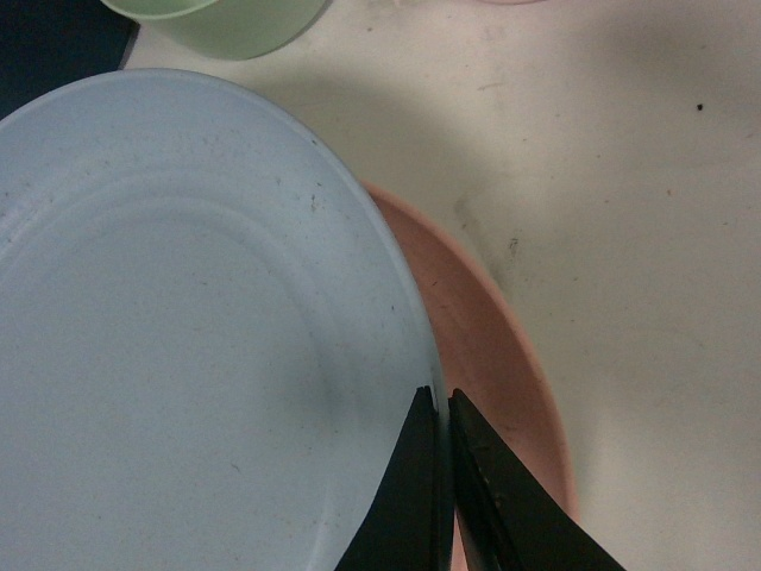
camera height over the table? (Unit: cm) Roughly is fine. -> roughly 18 cm
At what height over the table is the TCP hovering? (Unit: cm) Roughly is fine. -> roughly 8 cm
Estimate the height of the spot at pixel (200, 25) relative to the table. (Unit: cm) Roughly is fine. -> roughly 3 cm
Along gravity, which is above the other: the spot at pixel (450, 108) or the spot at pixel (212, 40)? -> the spot at pixel (212, 40)
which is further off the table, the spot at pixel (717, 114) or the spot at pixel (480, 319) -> the spot at pixel (480, 319)
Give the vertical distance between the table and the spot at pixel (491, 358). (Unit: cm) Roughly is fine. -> roughly 2 cm
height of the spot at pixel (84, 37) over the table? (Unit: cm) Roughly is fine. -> roughly 3 cm
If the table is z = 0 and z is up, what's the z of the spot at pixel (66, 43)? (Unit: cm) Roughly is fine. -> roughly 3 cm
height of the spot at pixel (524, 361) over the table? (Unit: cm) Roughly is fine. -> roughly 3 cm
